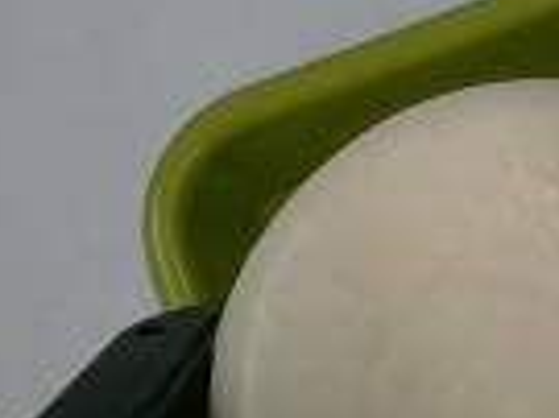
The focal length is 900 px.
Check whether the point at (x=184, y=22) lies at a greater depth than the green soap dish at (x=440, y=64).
yes
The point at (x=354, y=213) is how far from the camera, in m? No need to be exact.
0.07
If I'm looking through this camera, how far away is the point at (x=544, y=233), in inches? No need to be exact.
3
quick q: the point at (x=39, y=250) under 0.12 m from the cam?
no
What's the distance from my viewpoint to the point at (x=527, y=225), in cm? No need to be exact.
7
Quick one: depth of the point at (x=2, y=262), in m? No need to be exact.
0.18
